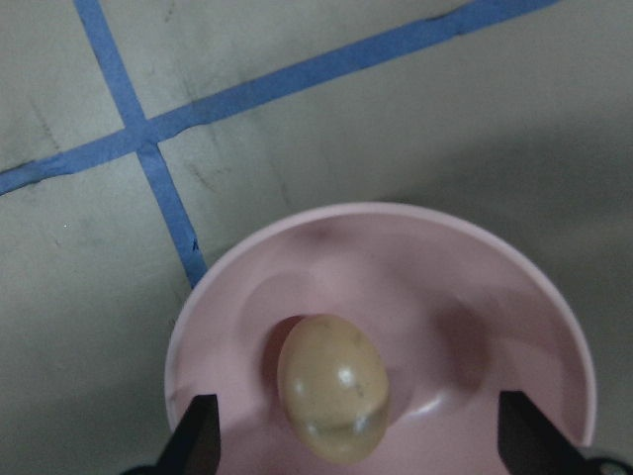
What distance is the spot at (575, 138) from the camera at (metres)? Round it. ~0.17 m.
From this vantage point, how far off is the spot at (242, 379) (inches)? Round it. ~7 in.
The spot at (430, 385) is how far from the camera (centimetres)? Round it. ~19 cm.
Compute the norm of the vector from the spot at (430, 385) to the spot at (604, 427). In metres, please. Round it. ~0.08 m.
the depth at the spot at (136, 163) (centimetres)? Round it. ~19 cm.
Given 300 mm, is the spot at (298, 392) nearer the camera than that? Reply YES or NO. YES.
